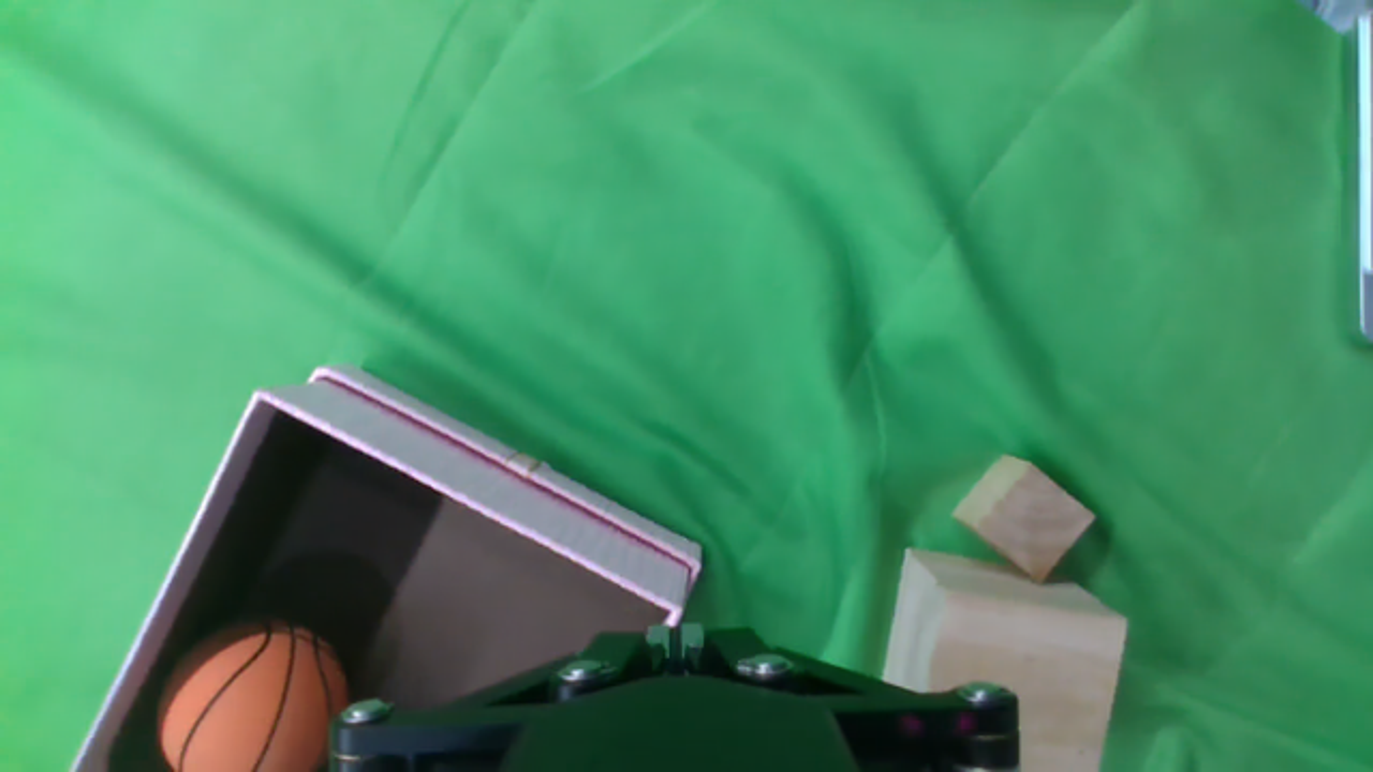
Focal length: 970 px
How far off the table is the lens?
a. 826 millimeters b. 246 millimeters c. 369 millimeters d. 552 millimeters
c.
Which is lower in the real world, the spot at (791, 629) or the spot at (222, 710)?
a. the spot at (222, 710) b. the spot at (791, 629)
b.
